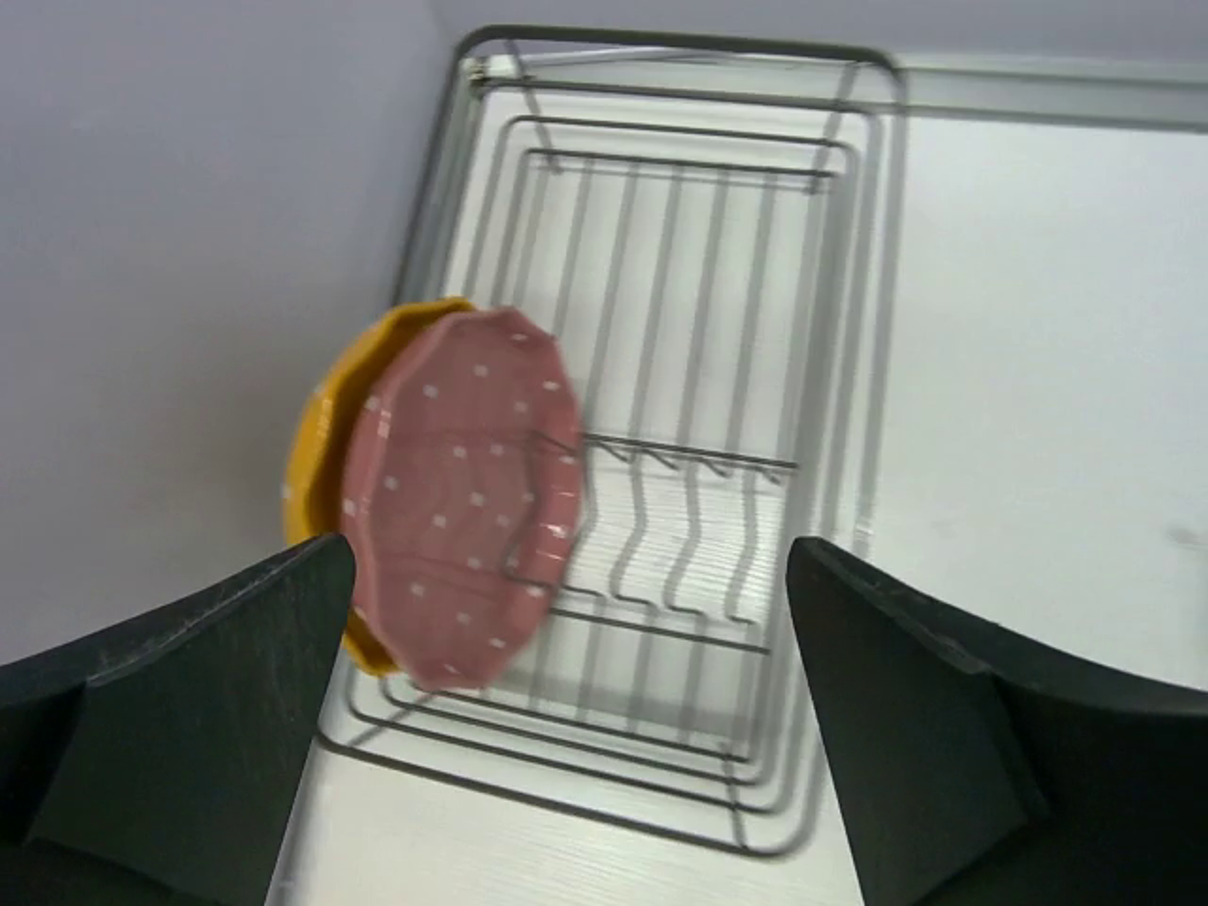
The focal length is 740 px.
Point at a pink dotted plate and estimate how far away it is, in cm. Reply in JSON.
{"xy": [463, 470], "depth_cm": 37.3}
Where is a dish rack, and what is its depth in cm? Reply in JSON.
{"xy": [699, 234], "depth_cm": 49.5}
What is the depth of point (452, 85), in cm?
52.6
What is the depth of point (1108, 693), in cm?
6.9
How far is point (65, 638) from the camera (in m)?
0.31
